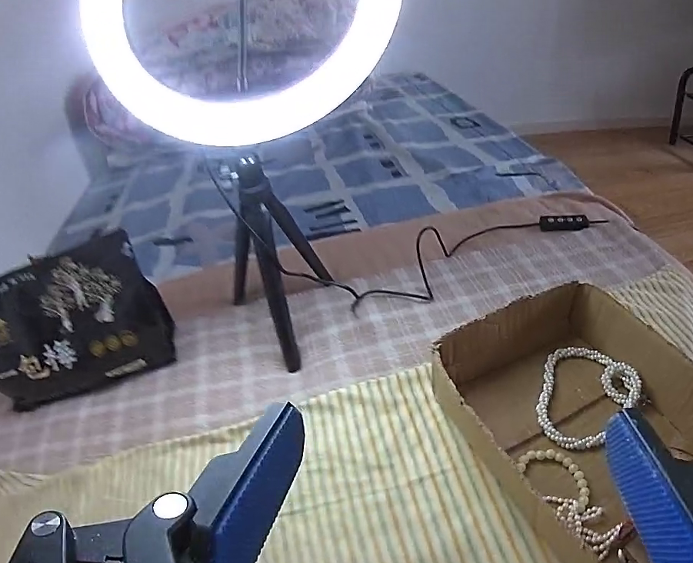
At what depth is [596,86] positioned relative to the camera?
5.511ft

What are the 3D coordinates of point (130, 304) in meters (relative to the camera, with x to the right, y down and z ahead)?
(-0.221, 0.022, 0.446)

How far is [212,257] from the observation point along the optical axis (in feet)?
2.17

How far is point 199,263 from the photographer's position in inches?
25.54

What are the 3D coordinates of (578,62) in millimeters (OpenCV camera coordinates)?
(900, -908, 1613)

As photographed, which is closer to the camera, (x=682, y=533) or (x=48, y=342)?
(x=682, y=533)

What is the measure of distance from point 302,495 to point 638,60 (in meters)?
2.12

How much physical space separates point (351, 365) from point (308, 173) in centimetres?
52.5

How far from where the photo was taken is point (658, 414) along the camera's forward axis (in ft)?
1.08

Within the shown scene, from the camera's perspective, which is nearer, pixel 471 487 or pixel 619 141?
pixel 471 487

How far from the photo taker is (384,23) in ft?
1.10

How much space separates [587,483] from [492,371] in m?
0.13

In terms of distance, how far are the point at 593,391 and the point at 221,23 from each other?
435 millimetres

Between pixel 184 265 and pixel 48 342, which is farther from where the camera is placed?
pixel 184 265

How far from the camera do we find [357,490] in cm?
33.8

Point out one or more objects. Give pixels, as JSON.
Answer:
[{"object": "pearl necklace", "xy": [591, 390]}, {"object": "box", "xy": [488, 409]}]

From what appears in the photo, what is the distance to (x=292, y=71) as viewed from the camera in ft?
1.18

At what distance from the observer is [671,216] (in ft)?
3.84
